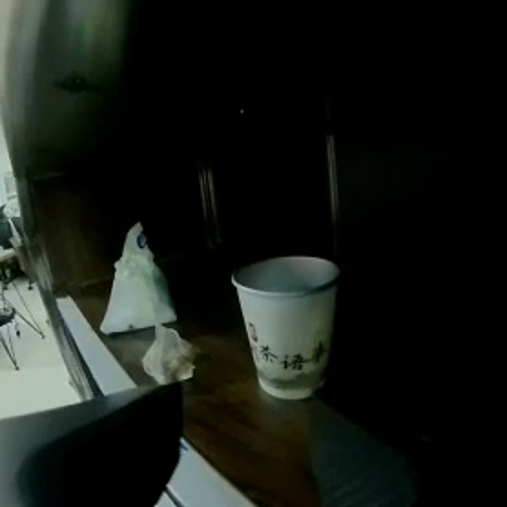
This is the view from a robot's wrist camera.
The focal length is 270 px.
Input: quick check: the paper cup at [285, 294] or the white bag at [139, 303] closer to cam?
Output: the paper cup
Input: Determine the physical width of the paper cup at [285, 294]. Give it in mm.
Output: 50 millimeters
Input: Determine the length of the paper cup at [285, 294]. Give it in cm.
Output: 9.6 centimeters
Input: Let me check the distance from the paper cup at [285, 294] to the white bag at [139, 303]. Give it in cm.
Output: 20.1 centimeters
